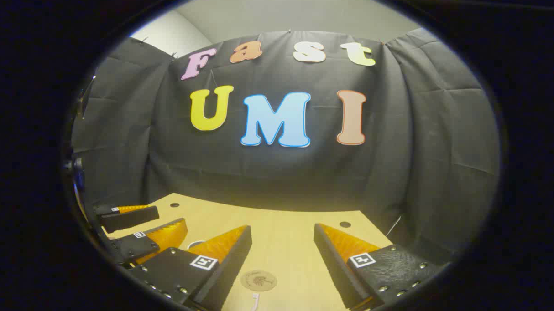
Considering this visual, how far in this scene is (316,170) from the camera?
549 mm

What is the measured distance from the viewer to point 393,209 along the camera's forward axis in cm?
51.6

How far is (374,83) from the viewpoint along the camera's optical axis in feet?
1.544

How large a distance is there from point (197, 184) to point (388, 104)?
97.5cm

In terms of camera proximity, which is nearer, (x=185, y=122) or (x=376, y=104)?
(x=376, y=104)

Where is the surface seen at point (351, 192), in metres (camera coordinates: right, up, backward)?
(0.313, -0.174, -0.540)

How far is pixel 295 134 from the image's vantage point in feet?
1.784

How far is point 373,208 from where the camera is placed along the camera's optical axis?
0.533 meters

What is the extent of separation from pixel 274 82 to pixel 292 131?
0.251 m

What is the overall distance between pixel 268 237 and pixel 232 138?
0.440 metres

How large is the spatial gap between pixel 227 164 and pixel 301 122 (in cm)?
36.2

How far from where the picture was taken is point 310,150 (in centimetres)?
54.3

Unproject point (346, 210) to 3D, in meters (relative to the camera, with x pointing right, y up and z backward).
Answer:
(0.307, -0.275, -0.553)

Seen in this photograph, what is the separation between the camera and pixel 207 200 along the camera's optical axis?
0.623 meters

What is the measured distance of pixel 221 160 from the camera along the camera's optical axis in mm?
593

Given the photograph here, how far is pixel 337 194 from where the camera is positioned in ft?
1.802

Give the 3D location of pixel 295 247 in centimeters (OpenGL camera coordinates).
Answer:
(4.8, -29.4, -33.7)

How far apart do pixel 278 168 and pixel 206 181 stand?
1.111 feet

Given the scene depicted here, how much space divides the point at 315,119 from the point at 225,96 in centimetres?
39.5
